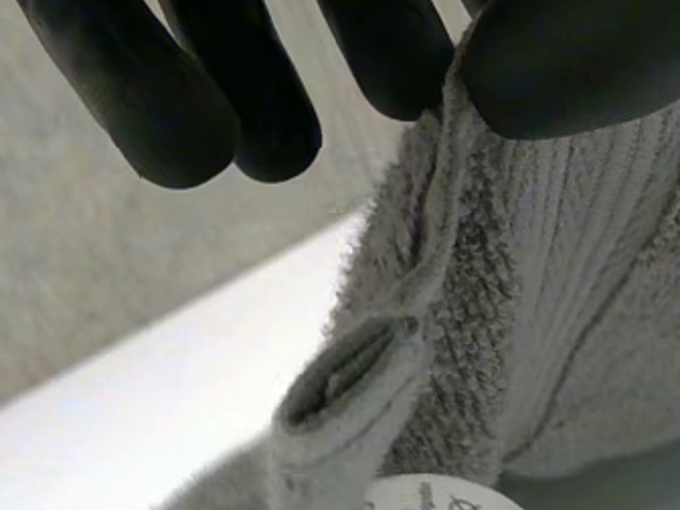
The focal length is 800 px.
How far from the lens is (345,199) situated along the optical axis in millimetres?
725

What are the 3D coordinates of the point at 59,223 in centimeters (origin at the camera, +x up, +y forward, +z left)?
(2.6, 63.5, 21.7)

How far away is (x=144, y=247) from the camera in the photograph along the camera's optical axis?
2.182ft

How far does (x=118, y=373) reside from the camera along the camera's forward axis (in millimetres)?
614

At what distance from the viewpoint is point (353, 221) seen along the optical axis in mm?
714

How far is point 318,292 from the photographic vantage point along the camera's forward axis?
60.0 centimetres

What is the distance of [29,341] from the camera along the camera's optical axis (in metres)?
0.648

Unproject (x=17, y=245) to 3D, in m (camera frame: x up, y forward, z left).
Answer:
(0.008, 0.628, 0.245)

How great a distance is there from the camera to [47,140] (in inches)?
24.27

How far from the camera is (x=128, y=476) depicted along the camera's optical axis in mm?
477

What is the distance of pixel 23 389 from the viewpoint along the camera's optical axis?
2.144 ft

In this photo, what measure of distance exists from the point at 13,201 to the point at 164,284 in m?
0.135

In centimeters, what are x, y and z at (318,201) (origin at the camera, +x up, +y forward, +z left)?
(4.9, 71.6, 1.8)
